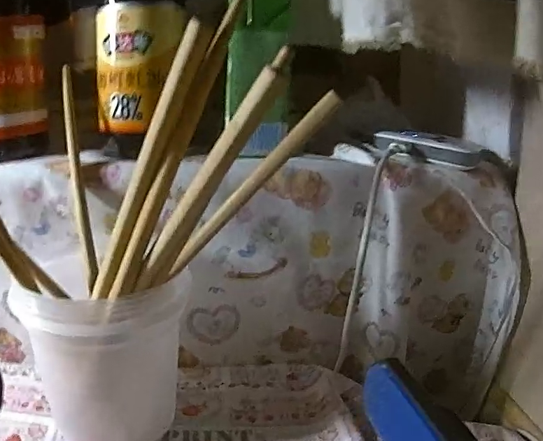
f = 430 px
### How far is point x=117, y=23 from where the picture was taken in centimetres?
23.1 cm

### How far is the plastic cup @ x=112, y=359 from where the picture was taken in centimetres?
18.1 cm

### How far is point x=502, y=408 from where the picture was taken in centimetres?
28.6 cm

